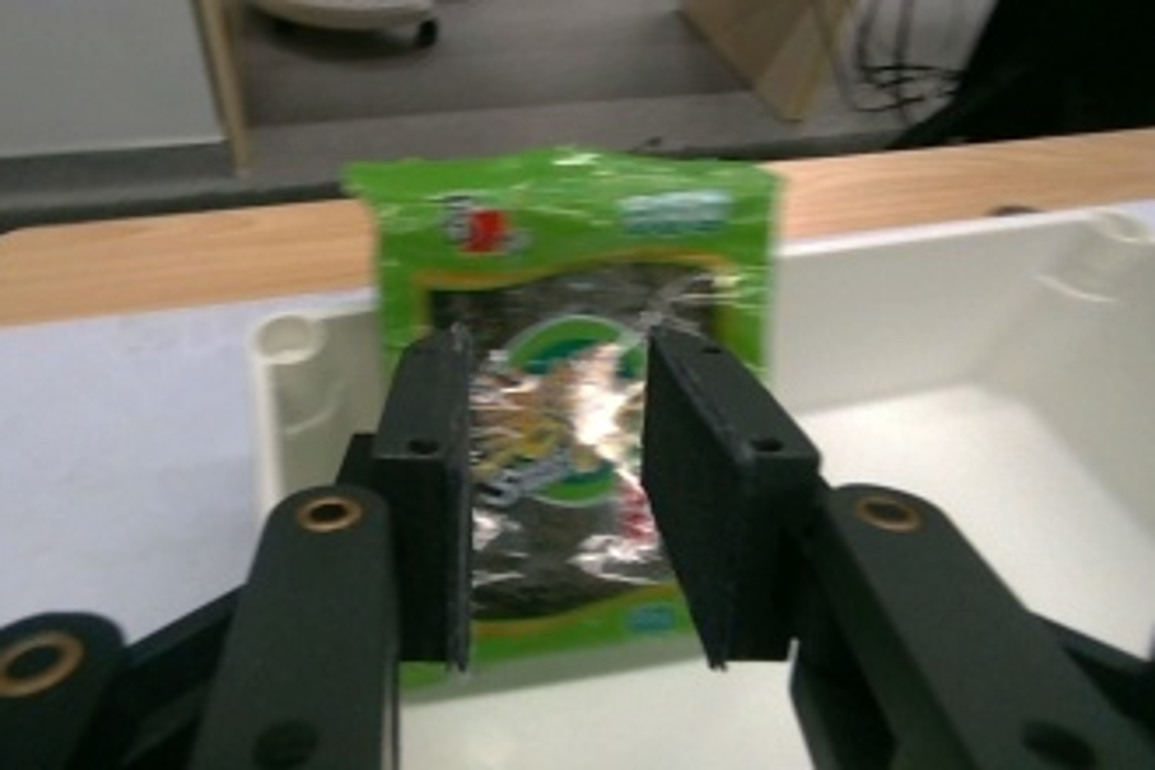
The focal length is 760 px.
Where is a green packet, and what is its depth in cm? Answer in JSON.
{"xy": [558, 250], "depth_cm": 19.3}
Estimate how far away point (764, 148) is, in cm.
157.1
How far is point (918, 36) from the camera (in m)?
1.67
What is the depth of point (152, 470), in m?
0.26
